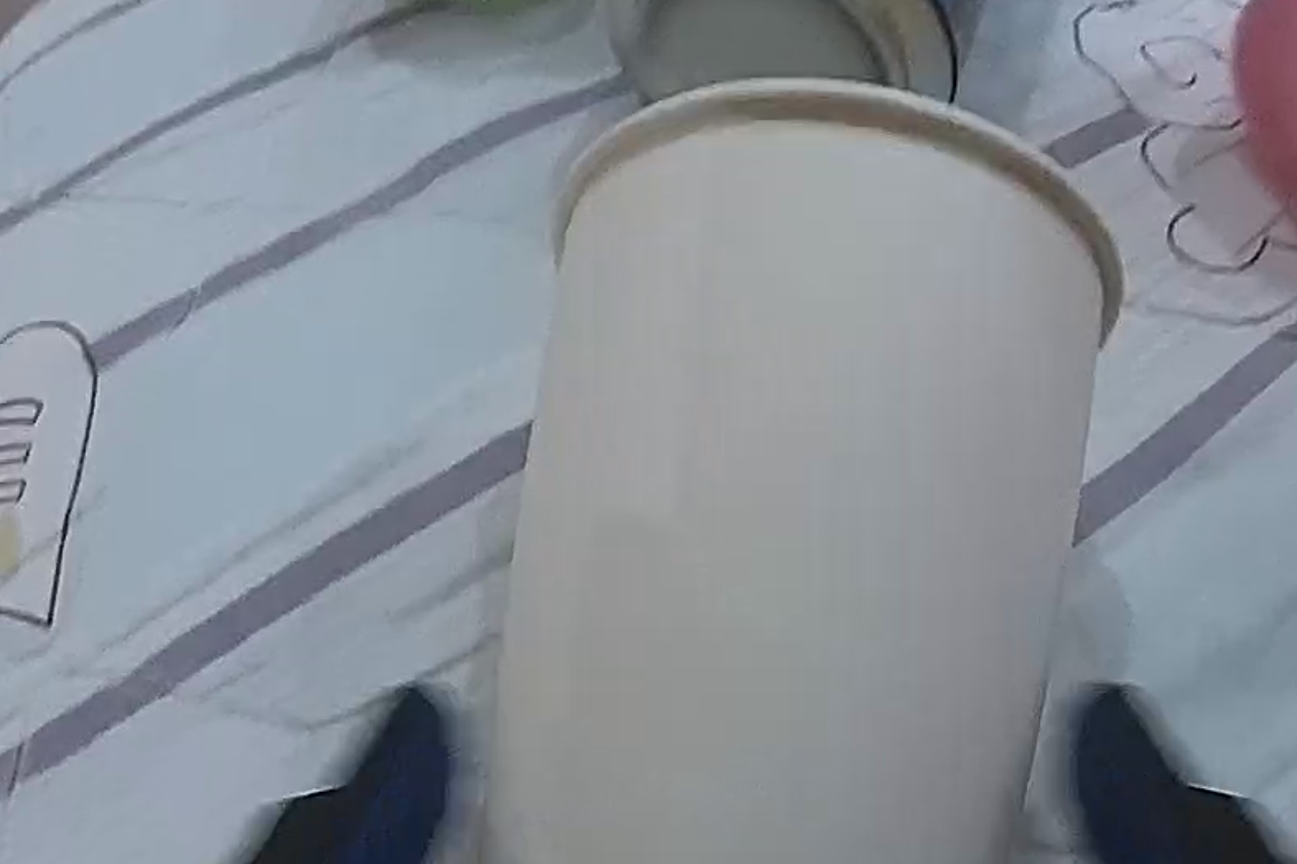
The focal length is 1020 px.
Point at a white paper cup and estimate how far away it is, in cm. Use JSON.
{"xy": [795, 570], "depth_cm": 8.8}
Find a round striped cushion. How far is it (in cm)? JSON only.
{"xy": [252, 274], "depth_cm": 17.4}
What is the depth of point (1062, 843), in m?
0.124
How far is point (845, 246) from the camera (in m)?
0.093
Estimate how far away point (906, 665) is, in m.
0.089
